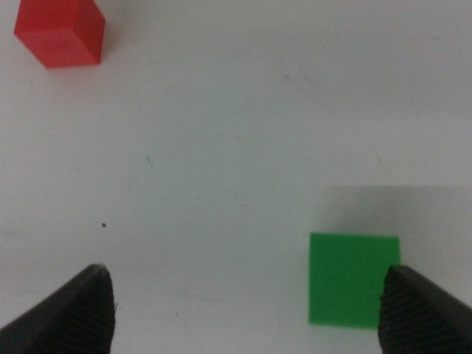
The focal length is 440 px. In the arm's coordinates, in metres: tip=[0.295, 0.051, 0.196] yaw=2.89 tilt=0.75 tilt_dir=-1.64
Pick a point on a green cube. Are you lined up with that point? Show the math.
Green cube: pixel (353, 278)
Going straight down, the gripper lands at: (284, 330)
Offset right in the picture ≈ 0.043 m
Offset up in the picture ≈ 0.026 m
Picture right, in the arm's axes = (cos(yaw), sin(yaw)) = (cos(2.89), sin(2.89)) = (-0.969, 0.249)
Picture up, in the arm's axes = (-sin(yaw), cos(yaw)) = (-0.249, -0.969)
Move = offset right × picture right + offset up × picture up = 0.043 × (-0.969, 0.249) + 0.026 × (-0.249, -0.969) = (-0.048, -0.014) m
Goal = tip + move = (0.295, 0.051) + (-0.048, -0.014) = (0.247, 0.037) m
Distance to move = √((-0.048)² + (-0.014)²) = 0.050 m
Lined up (within 0.02 m)? 0.050 ≥ 0.02, so no
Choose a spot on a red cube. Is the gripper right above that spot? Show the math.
Red cube: pixel (58, 31)
Going straight down, the gripper lands at: (284, 330)
Offset right in the picture ≈ -0.158 m
Offset up in the picture ≈ 0.214 m
Picture right, in the arm's axes = (cos(yaw), sin(yaw)) = (cos(2.89), sin(2.89)) = (-0.969, 0.249)
Picture up, in the arm's axes = (-sin(yaw), cos(yaw)) = (-0.249, -0.969)
Move = offset right × picture right + offset up × picture up = -0.158 × (-0.969, 0.249) + 0.214 × (-0.249, -0.969) = (0.100, -0.247) m
Goal = tip + move = (0.295, 0.051) + (0.100, -0.247) = (0.395, -0.196) m
Distance to move = √(0.100² + (-0.247)²) = 0.266 m
Lined up (within 0.02 m)? 0.266 ≥ 0.02, so no
